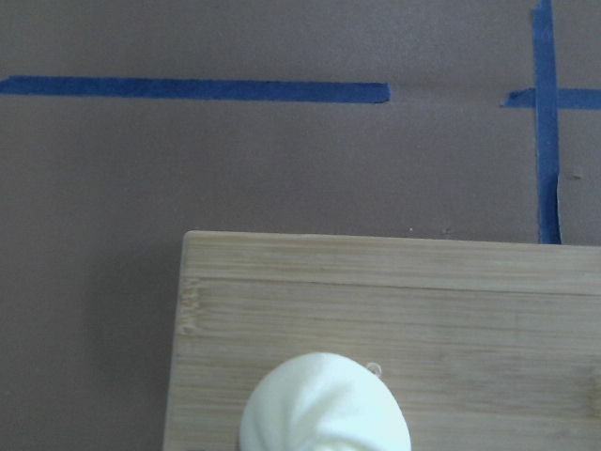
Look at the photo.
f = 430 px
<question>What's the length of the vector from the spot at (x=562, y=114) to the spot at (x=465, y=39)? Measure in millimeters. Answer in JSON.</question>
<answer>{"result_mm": 57}</answer>
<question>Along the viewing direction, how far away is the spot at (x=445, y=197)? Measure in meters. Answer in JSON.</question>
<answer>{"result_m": 0.195}</answer>
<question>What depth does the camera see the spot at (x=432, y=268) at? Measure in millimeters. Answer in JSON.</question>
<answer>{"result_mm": 175}</answer>
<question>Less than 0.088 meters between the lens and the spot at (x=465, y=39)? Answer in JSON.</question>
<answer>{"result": false}</answer>
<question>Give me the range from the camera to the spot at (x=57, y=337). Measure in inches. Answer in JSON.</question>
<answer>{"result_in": 7.5}</answer>
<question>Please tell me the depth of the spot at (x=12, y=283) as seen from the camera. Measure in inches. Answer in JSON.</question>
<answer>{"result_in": 7.7}</answer>
